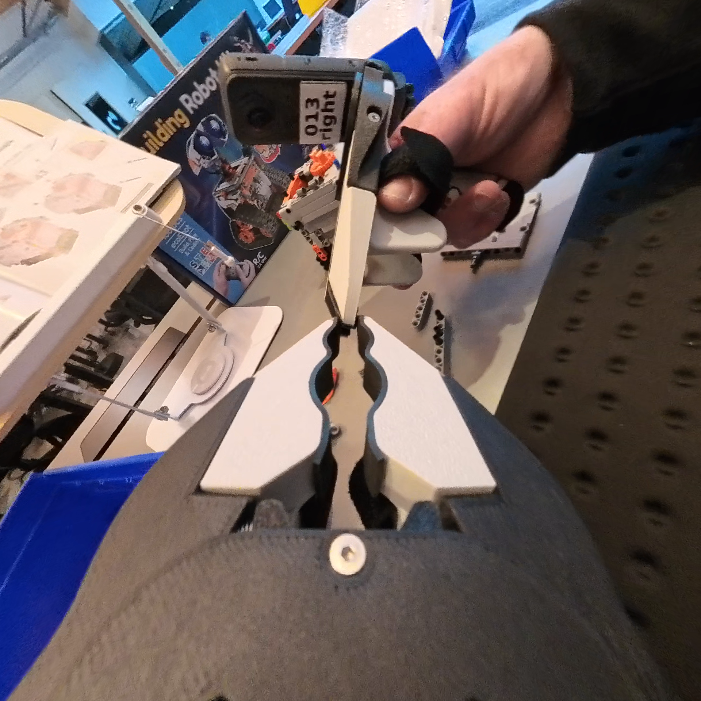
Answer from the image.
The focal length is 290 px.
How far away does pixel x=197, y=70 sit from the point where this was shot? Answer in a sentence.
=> Measured from the camera, pixel x=197, y=70 is 363 mm away.
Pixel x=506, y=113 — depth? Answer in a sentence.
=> The camera sees pixel x=506, y=113 at a depth of 154 mm.
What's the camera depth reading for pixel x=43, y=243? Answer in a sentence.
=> From the lens, pixel x=43, y=243 is about 260 mm away.
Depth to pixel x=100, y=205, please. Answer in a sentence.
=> The distance from the camera to pixel x=100, y=205 comes out to 284 mm.
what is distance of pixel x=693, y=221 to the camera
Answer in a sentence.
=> The z-distance from the camera to pixel x=693, y=221 is 170 mm.
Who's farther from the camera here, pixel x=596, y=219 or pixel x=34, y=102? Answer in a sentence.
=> As for pixel x=596, y=219 and pixel x=34, y=102, the farther away is pixel x=34, y=102.
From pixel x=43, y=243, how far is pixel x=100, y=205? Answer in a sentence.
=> The 3D distance between pixel x=43, y=243 and pixel x=100, y=205 comes to 59 mm.
